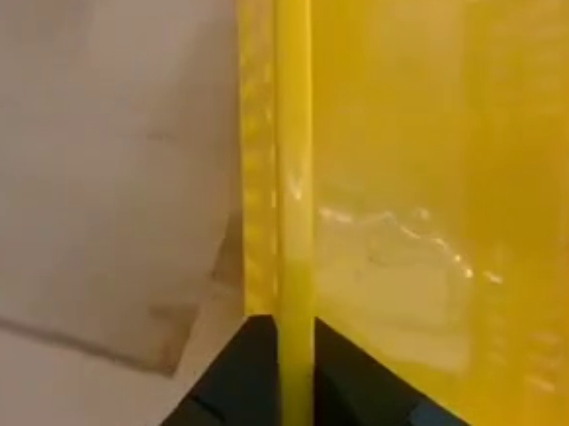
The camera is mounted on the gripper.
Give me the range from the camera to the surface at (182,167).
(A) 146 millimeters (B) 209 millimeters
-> A
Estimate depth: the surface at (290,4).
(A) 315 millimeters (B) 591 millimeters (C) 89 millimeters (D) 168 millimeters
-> C
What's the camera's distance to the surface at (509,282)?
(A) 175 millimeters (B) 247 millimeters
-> A
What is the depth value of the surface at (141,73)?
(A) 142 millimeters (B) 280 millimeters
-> A
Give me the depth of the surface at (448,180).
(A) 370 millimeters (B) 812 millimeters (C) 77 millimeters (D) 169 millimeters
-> D
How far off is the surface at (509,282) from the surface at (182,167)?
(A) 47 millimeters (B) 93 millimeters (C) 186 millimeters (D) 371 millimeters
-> B
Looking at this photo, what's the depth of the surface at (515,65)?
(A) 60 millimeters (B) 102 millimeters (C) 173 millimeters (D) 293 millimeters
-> C
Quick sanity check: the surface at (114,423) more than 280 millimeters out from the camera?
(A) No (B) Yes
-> A
